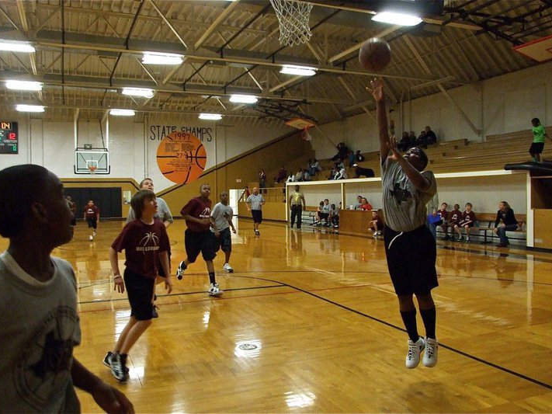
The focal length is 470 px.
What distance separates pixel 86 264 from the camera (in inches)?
405

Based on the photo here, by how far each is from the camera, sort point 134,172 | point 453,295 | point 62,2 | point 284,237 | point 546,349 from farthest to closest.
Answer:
point 134,172 > point 284,237 > point 62,2 > point 453,295 > point 546,349

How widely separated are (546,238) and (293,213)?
985 cm

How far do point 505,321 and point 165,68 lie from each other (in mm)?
18889

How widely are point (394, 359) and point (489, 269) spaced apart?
19.2 feet

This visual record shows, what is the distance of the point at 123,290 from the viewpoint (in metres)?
4.12

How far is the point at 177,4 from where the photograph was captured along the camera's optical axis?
15.1 metres

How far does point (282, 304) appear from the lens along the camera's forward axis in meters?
6.39

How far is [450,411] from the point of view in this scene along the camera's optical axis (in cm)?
324

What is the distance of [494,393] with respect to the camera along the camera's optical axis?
3.53 metres

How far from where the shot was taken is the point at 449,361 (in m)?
4.22

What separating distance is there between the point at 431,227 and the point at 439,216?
81 centimetres

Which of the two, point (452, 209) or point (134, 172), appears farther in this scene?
point (134, 172)

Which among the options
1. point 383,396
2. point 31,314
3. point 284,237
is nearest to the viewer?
point 31,314

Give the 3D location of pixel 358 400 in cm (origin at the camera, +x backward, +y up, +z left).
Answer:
(-340, -139, -59)

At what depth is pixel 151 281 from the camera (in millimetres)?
4094

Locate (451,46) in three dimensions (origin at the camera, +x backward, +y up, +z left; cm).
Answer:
(-1817, 613, -672)

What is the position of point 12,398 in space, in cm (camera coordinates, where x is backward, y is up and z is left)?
(-127, -52, 72)

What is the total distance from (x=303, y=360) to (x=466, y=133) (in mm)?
18035

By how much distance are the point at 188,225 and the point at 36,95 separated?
66.1 ft

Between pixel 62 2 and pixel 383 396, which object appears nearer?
pixel 383 396

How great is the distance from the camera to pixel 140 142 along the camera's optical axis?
2789 centimetres
